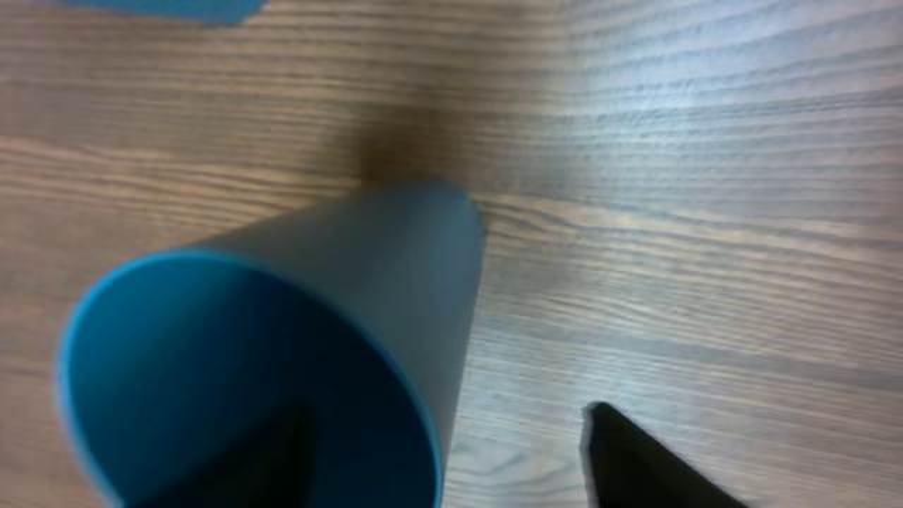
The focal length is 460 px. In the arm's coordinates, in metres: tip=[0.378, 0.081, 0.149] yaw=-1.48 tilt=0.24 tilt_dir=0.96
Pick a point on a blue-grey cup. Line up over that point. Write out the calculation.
Blue-grey cup: at (325, 432)
Spot straight below the gripper: (507, 232)
Offset right in the image: about -0.052 m
Offset up in the image: about -0.046 m
Image right, in the arm's axes = (cos(yaw), sin(yaw)) = (cos(-1.48), sin(-1.48)) = (0.091, -0.996)
Image up, in the arm's axes = (-sin(yaw), cos(yaw)) = (0.996, 0.091)
Move = offset right * image right + offset up * image up = -0.052 * (0.091, -0.996) + (-0.046) * (0.996, 0.091) = (-0.051, 0.048) m
Target = tip + move = (0.378, 0.081) + (-0.051, 0.048) = (0.327, 0.129) m
Distance to move = sqrt((-0.051)^2 + 0.048^2) = 0.070 m
Lined up already (within 0.02 m)? 0.070 >= 0.02, so no
